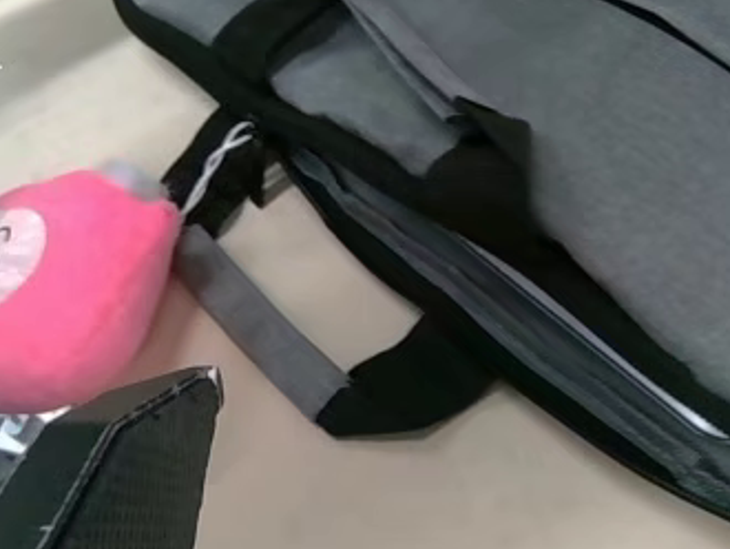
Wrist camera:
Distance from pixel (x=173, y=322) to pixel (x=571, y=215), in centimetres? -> About 14.9 cm.
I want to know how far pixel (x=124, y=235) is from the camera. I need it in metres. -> Somewhere near 0.289 m.
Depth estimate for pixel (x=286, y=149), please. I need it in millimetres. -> Roughly 324 mm from the viewpoint.
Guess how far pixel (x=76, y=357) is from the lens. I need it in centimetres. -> Somewhere near 27.3 cm.
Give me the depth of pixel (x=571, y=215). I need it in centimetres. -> I'd say 24.1 cm.
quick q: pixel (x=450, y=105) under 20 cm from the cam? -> No.
